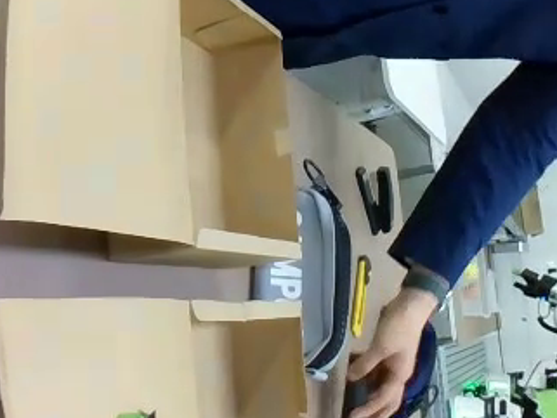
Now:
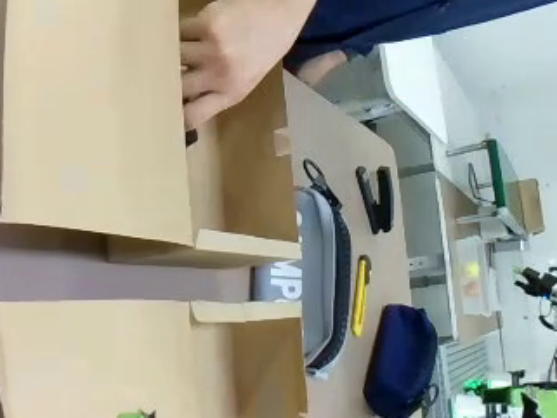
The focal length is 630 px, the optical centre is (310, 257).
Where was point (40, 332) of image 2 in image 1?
[41, 329]
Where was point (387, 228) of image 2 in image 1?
[387, 228]
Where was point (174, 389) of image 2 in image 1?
[174, 388]
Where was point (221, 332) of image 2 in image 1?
[221, 331]
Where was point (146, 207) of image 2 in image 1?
[147, 205]
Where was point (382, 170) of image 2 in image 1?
[382, 171]
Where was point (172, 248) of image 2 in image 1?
[173, 247]
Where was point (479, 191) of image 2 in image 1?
hidden
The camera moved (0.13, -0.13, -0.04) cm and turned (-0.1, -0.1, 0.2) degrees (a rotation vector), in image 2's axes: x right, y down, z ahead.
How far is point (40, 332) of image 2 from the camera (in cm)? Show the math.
Same point in image 1: (41, 329)
Lens distortion: too large to triangulate
Depth ≈ 28.3 cm
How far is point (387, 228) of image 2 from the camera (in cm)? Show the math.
Same point in image 1: (387, 228)
Lens distortion: small
Without the rotation = (387, 228) rotated by (0.1, 0.1, -0.2) degrees = (388, 227)
Parallax in x = 388 − 387 = 1 px, too small to triangulate
Depth ≈ 112.3 cm
